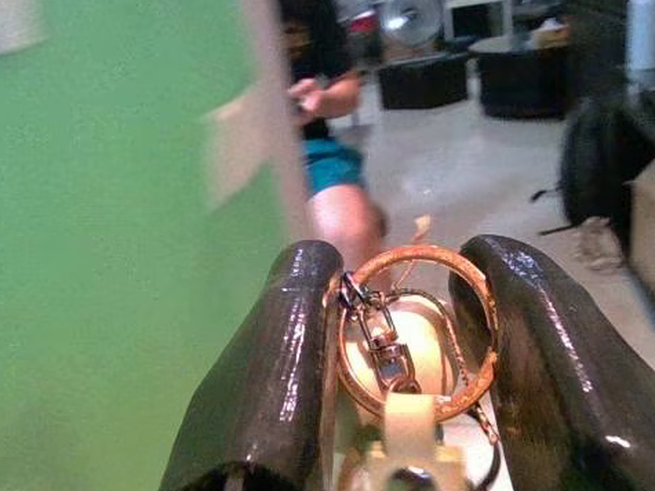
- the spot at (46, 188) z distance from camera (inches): 7
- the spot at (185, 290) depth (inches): 10
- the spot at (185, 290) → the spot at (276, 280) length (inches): 7
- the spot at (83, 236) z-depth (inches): 8
